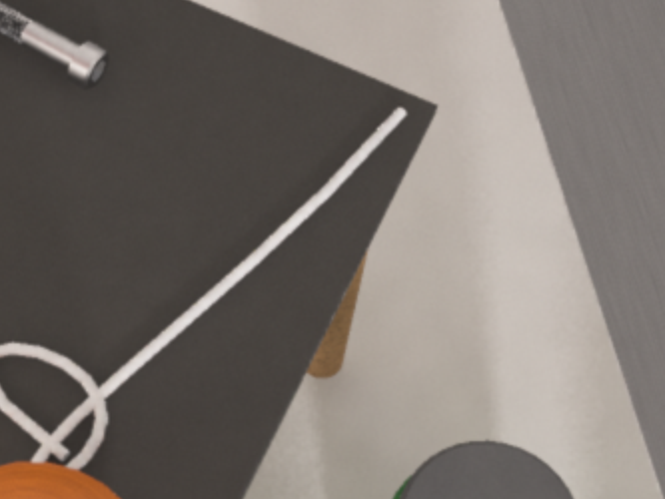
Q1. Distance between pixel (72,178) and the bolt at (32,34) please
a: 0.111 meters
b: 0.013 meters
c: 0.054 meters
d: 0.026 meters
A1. c

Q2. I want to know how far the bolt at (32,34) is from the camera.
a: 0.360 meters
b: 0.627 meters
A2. b

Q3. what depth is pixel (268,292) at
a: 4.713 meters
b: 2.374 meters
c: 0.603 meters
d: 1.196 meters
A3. c

